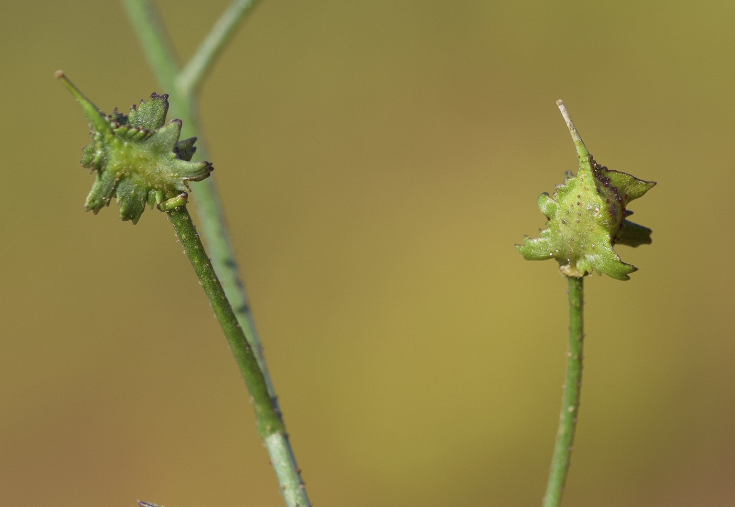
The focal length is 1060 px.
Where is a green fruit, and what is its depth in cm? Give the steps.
Location: (588, 218)
Endpoints: (563, 104), (578, 276)
Span in pixels = √((578 - 563)² + (276 - 104)²) = 173 px
Real span ≈ 1.2 cm
Distance from the camera = focal length × real span / span in pixels = 1060 × 1.2 / 173 = 7.4 cm
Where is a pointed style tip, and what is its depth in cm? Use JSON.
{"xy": [84, 104], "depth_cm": 6.7}
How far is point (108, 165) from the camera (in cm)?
7.0
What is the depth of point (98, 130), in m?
0.07
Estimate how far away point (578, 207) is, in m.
0.07
